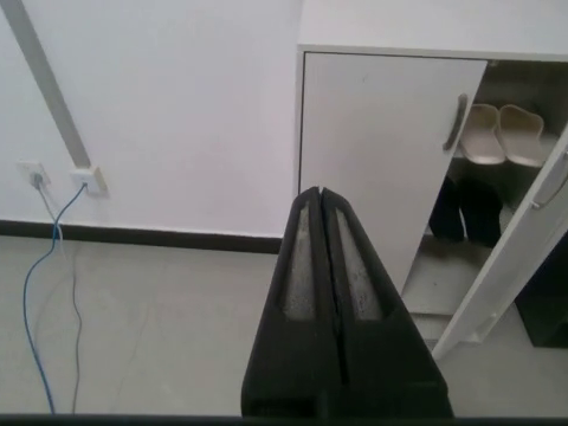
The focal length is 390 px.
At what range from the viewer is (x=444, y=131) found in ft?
2.087

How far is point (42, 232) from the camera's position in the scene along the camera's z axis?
54.27 inches

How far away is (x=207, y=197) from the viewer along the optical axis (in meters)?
1.202

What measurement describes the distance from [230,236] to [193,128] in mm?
414

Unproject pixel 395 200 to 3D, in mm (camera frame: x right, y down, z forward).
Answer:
(216, -24, 753)

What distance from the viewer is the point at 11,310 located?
1.215m

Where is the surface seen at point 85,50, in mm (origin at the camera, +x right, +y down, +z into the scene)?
(-454, -373, 900)

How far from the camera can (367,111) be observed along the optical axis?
24.28 inches

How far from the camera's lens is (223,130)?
102.5 cm

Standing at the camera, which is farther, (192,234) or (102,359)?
(192,234)

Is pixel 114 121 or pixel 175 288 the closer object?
pixel 114 121

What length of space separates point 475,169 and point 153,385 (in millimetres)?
1050

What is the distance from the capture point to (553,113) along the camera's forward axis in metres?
0.820

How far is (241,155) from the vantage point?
3.537ft

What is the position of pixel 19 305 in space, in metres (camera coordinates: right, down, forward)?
(-0.830, 0.292, 1.224)

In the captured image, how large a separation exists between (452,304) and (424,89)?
2.239 feet

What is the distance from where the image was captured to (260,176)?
3.706 ft

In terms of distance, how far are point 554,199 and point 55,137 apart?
3.895ft

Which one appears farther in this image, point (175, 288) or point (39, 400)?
point (175, 288)

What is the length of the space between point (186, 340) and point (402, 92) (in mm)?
916

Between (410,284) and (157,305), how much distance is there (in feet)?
2.509
